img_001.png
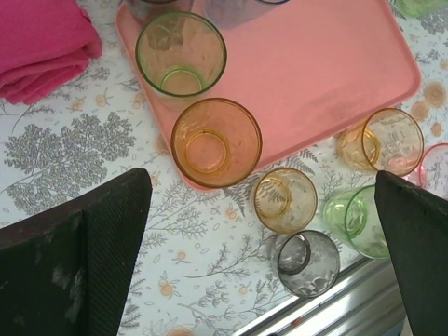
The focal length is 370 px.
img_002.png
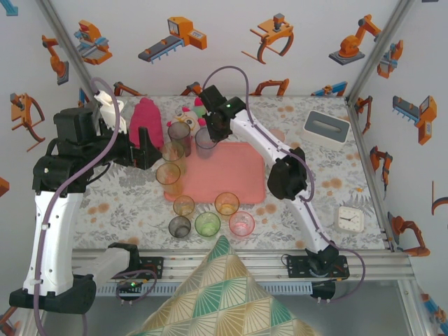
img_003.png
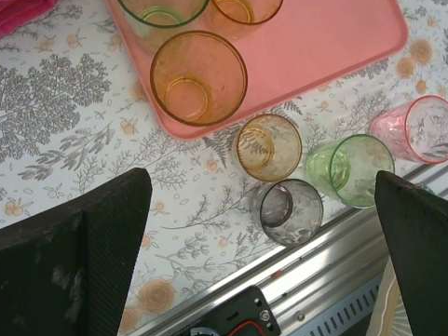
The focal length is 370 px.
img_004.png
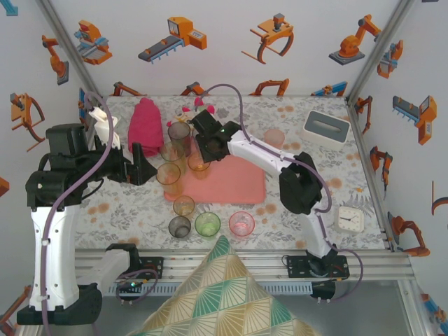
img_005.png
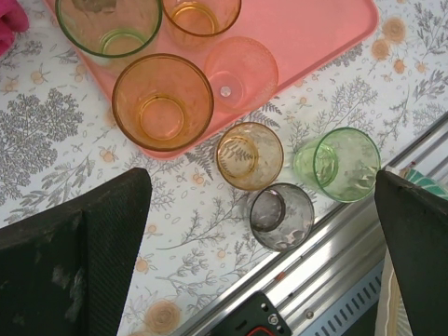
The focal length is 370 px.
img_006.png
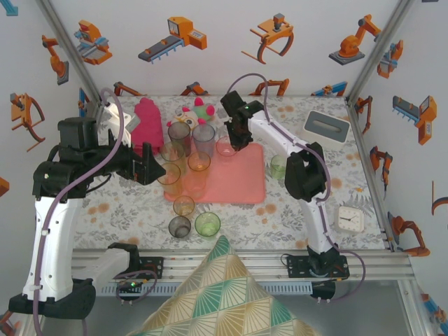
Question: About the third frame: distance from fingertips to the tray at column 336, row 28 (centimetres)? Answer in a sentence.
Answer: That's about 41.1 centimeters.

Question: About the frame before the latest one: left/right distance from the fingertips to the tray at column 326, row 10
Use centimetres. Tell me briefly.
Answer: Approximately 9.0 centimeters to the right.

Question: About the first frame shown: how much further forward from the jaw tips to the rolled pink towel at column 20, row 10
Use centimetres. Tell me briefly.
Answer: 25.6 centimeters in the pointing direction.

